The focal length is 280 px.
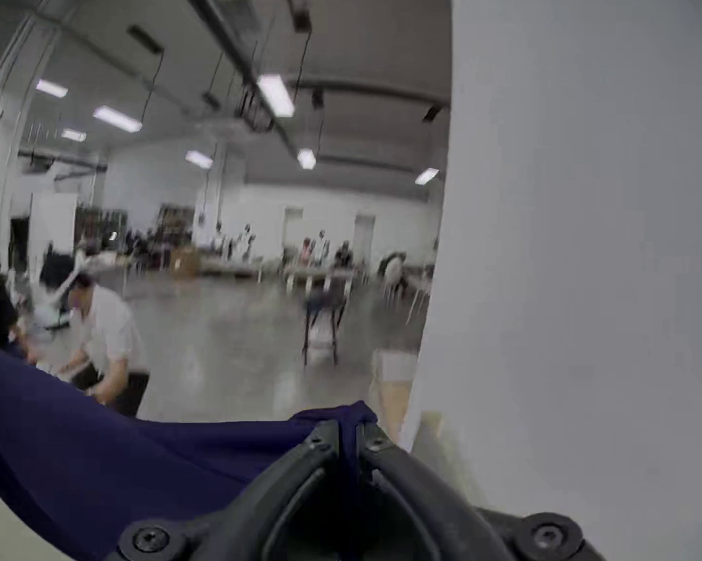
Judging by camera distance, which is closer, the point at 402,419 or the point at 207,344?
the point at 402,419

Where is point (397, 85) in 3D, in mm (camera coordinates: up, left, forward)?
(4176, -978, 4958)

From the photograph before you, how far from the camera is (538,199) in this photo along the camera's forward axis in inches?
20.62

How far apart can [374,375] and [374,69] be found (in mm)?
5813

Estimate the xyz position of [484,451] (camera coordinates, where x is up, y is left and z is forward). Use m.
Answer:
(-0.429, -0.344, 0.564)

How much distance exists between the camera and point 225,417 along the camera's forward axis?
6.342 ft

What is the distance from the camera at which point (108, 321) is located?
0.995 meters

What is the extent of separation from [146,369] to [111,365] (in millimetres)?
229

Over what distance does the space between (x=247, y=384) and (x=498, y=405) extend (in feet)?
8.168

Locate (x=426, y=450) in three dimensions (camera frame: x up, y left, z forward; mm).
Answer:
(-489, -222, 687)

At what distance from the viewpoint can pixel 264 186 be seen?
807.7 cm

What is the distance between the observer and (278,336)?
3.940 meters

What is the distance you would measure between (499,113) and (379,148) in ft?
28.694

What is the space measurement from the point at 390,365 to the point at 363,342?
94.4cm

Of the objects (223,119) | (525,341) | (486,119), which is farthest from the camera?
(223,119)

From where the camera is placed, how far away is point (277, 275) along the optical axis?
8.398 m

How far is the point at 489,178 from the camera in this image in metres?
0.759

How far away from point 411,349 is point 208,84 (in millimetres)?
7553

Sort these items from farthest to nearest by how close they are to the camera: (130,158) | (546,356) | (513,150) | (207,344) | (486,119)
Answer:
(130,158)
(207,344)
(486,119)
(513,150)
(546,356)

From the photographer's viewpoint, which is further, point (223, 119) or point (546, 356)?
point (223, 119)

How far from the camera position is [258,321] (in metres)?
4.541

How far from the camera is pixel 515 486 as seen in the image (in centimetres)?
40.6

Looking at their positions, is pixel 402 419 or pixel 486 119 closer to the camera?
pixel 486 119
